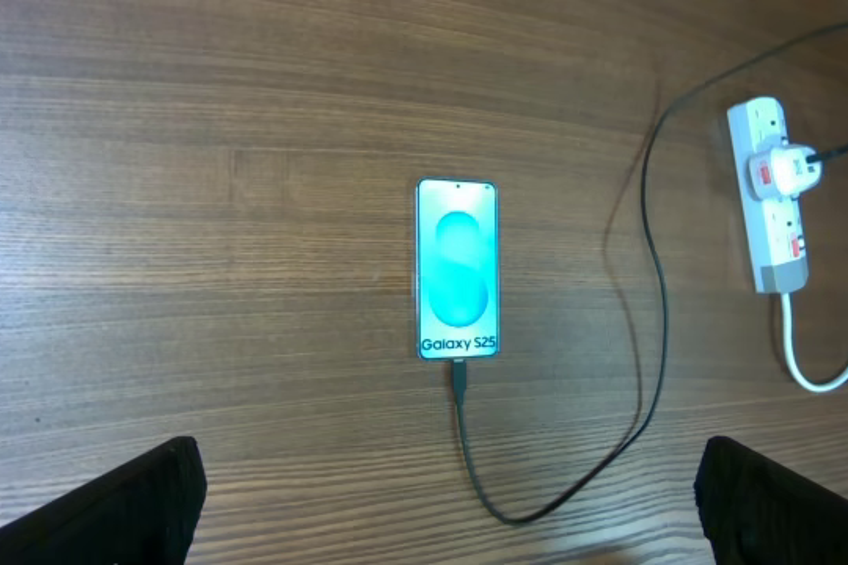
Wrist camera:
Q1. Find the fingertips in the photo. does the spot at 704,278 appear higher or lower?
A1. Higher.

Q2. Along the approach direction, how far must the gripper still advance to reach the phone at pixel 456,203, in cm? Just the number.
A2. 33.4

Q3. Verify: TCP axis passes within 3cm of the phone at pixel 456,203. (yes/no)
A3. No.

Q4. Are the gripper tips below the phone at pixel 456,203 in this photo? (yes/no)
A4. Yes.

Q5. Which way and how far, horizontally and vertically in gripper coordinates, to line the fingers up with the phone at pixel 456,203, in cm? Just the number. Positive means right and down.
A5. [0.1, 5.3]

